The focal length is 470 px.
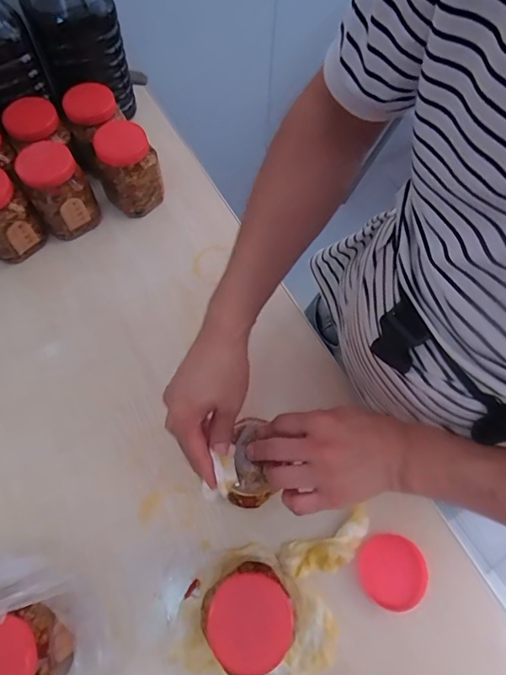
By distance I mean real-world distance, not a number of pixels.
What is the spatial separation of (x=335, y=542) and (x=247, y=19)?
1173 millimetres

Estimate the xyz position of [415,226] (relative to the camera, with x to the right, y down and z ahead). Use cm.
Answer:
(13.5, -9.2, 37.9)

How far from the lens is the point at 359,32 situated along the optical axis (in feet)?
1.030

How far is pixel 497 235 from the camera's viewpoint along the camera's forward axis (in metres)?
0.292

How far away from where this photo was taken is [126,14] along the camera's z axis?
85.1 centimetres

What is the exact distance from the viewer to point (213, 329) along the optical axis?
1.322 ft

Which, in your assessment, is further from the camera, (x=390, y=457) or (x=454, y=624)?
(x=454, y=624)

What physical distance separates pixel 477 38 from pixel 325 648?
21.14 inches

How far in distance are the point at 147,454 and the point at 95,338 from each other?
0.234 metres

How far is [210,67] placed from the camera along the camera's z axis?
116.5cm

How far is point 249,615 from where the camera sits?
0.410 meters

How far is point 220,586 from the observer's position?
422 millimetres

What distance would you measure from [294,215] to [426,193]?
10.7 centimetres

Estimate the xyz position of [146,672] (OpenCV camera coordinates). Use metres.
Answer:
(-0.101, 0.318, 0.475)

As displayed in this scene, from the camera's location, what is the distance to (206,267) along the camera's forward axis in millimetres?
668

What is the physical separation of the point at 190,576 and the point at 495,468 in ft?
1.100

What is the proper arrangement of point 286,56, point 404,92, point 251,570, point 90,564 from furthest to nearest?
point 286,56 → point 90,564 → point 251,570 → point 404,92

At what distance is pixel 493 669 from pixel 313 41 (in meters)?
1.292

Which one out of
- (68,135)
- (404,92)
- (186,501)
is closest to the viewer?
(404,92)

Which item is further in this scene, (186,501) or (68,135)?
(68,135)

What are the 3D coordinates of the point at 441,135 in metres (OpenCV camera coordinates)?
(0.125, -0.135, 0.298)

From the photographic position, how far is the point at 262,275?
0.391 m

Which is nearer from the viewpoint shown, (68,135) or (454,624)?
(454,624)
